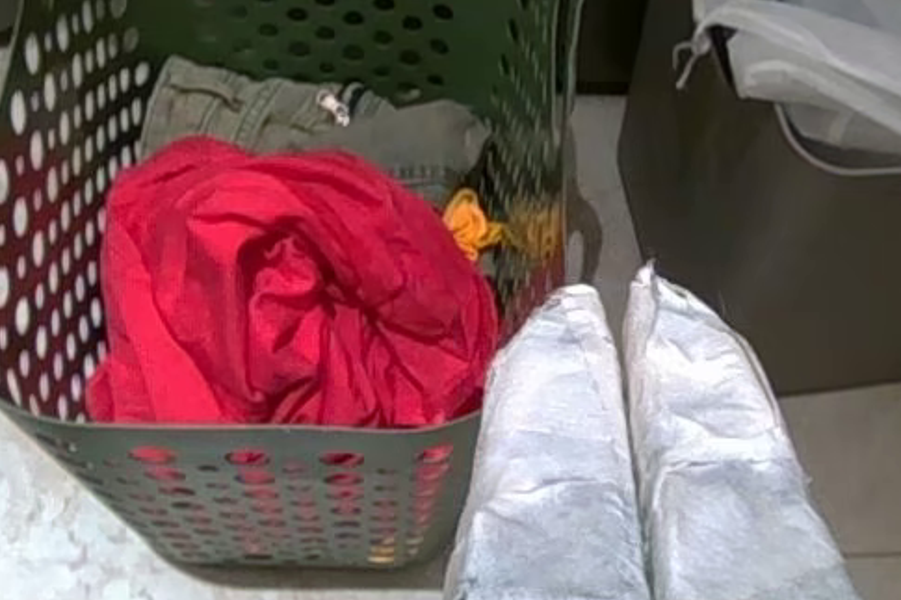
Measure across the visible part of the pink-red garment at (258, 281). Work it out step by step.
Real span ≈ 22.2 cm
Opposite edges: (102, 279), (487, 285)
Span in pixels = √((487 - 102)² + (285 - 279)²) = 385 px
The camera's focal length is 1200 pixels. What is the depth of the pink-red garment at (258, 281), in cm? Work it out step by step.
Depth = focal length × real span / span in pixels = 1200 × 22.2 / 385 = 69.2 cm
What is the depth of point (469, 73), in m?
0.805
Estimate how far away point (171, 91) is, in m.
0.756
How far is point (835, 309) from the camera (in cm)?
73.7
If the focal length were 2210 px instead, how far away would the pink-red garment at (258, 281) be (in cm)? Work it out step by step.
Depth = focal length × real span / span in pixels = 2210 × 22.2 / 385 = 127.4 cm
